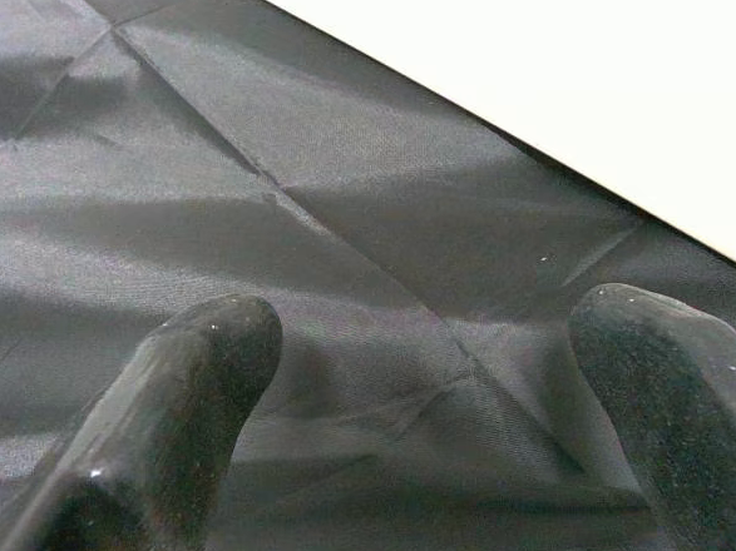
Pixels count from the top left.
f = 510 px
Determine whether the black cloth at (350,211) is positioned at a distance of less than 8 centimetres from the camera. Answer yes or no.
No
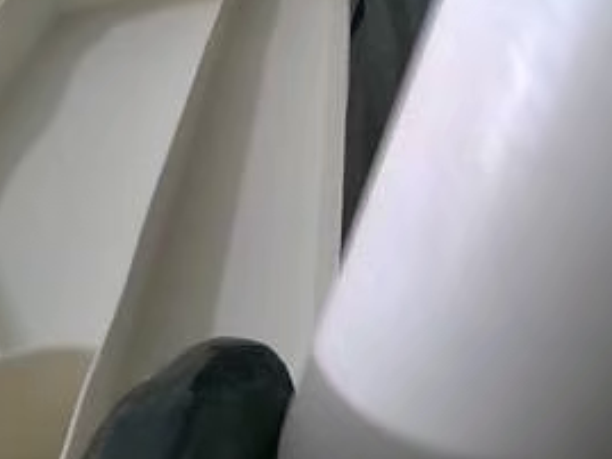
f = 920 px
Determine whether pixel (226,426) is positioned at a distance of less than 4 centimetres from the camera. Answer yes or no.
No
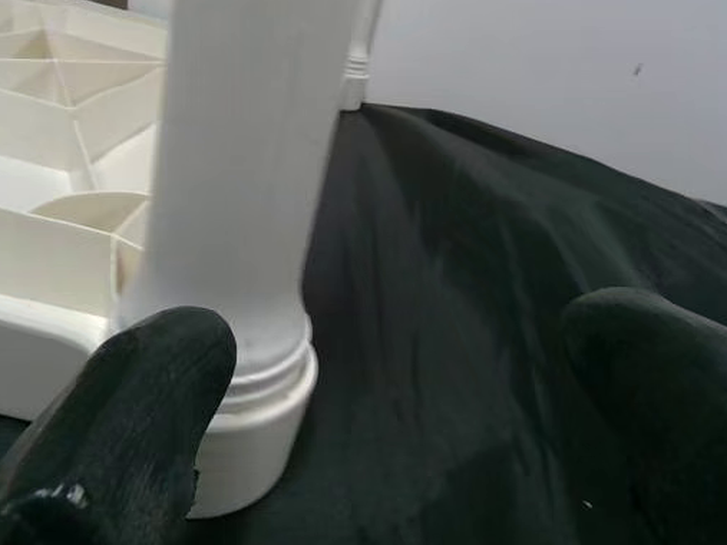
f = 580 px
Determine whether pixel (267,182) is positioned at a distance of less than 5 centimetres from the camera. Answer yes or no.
No
